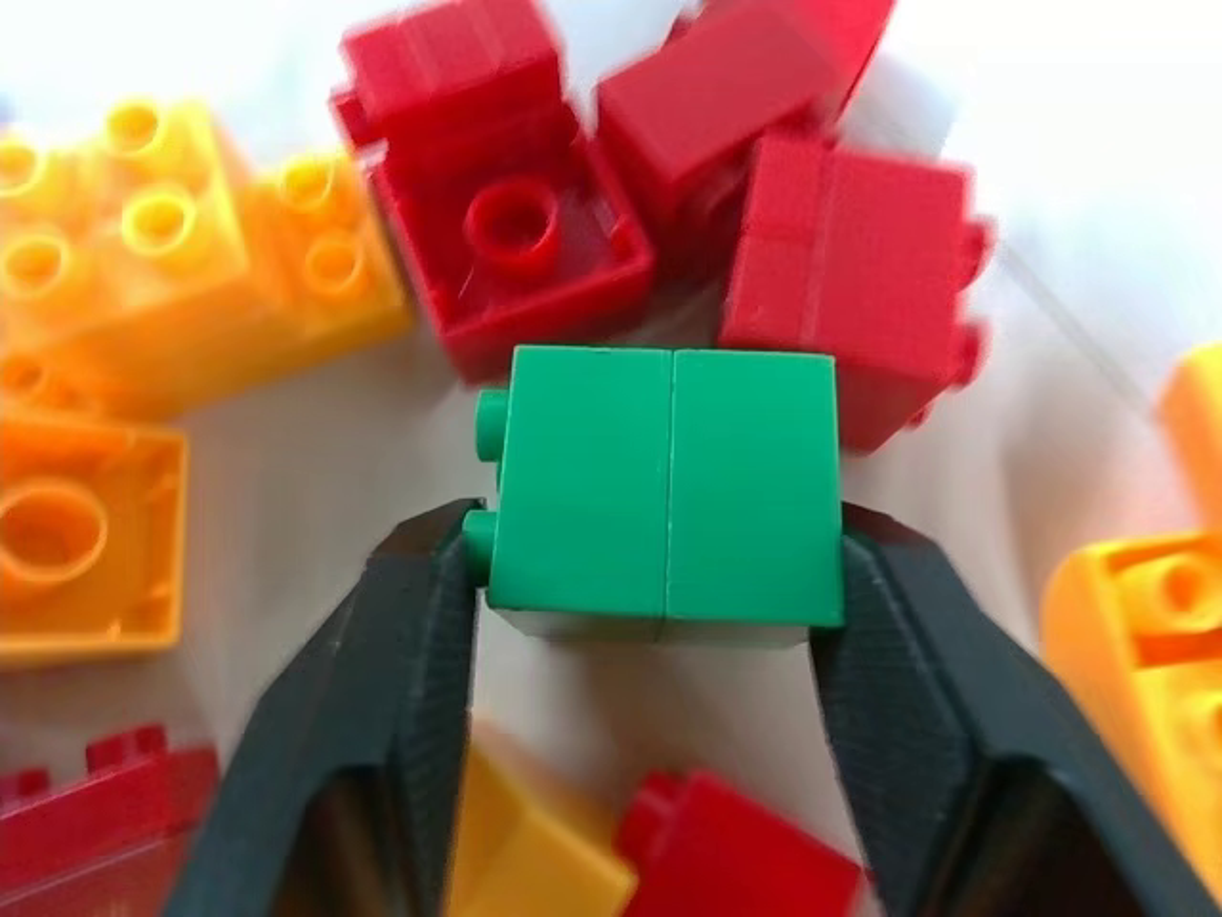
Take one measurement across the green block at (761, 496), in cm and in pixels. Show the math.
Real span ≈ 1.8 cm
Edge pixels: (671, 494), (839, 499)
Apparent span = √((839 − 671)² + (499 − 494)²) = 168 px
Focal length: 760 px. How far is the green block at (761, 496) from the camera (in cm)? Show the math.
Depth = focal length × real span ÷ apparent span = 760 × 1.8 ÷ 168 = 8.1 cm
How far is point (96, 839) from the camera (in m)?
0.086
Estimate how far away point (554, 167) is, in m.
0.121
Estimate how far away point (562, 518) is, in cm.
8.2
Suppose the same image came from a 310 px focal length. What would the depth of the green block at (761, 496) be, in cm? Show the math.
Depth = focal length × real span ÷ apparent span = 310 × 1.8 ÷ 168 = 3.3 cm
